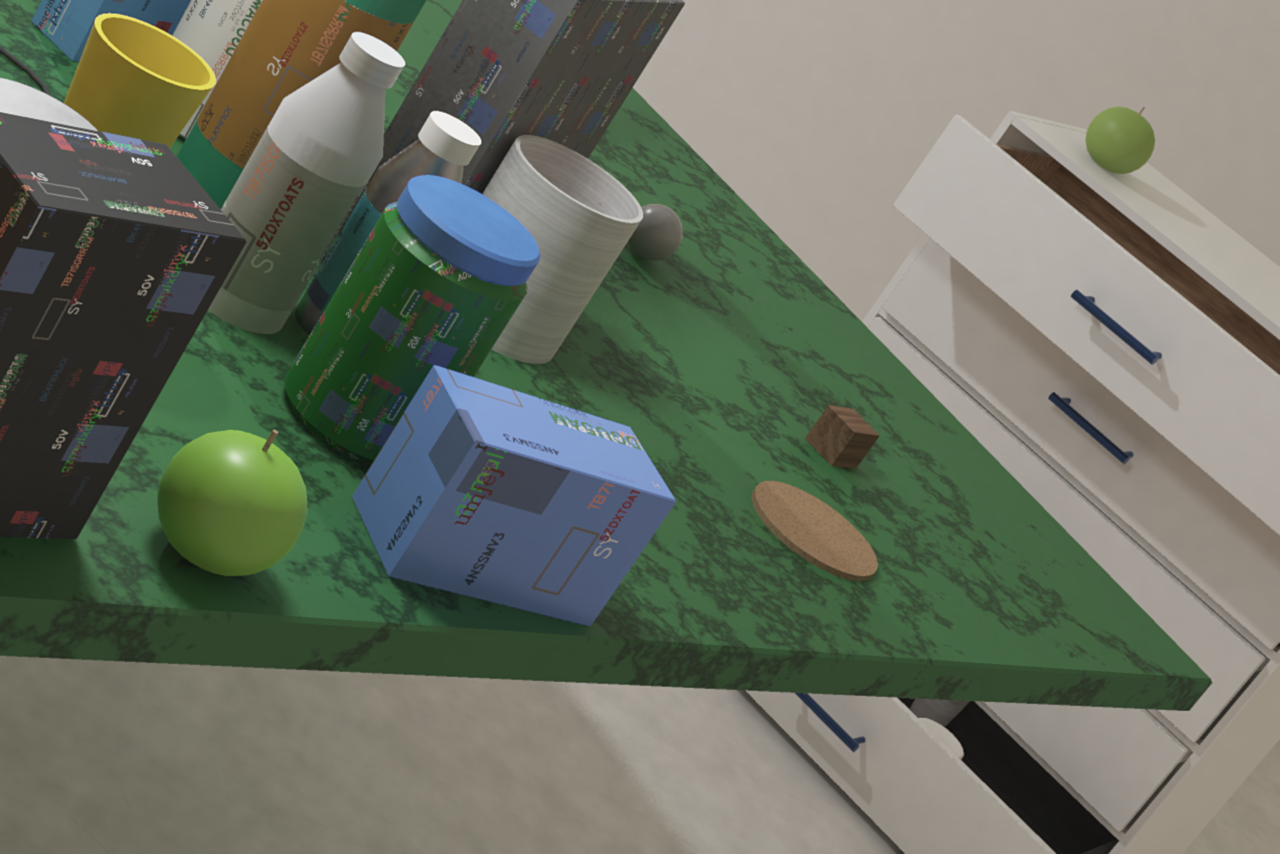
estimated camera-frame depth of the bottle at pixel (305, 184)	1157 mm
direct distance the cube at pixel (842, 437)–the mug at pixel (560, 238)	275 mm
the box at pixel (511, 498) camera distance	1062 mm
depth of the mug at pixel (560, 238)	1322 mm
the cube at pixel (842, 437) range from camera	1500 mm
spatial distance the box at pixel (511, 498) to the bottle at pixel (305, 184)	210 mm
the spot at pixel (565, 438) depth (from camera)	1090 mm
